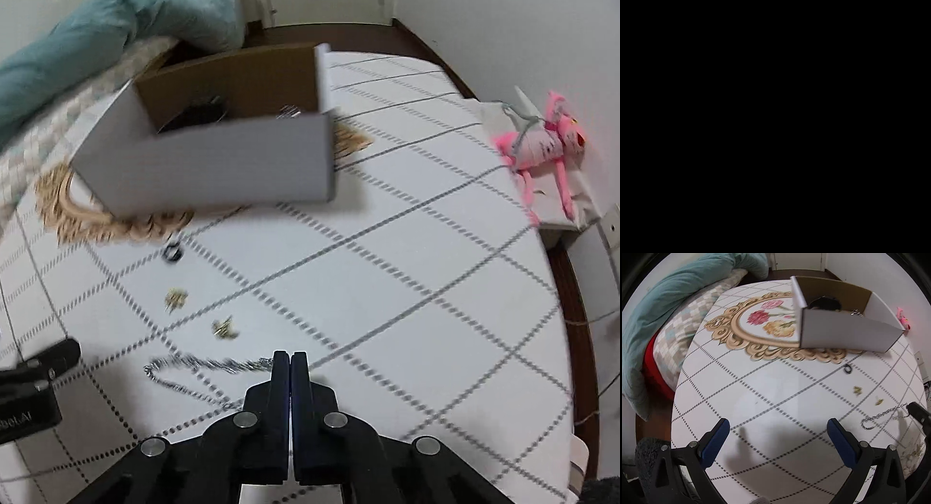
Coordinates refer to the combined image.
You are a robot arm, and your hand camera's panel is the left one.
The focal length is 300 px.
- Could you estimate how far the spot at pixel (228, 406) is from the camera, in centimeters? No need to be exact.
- 13 cm
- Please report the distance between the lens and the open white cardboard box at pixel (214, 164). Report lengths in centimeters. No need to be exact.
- 17 cm
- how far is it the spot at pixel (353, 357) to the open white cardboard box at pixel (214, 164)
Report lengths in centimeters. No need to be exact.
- 13 cm
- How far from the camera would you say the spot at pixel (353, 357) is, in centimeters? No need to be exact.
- 15 cm
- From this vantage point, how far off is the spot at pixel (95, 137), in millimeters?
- 170 mm
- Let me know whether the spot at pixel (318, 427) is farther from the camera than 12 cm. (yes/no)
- no
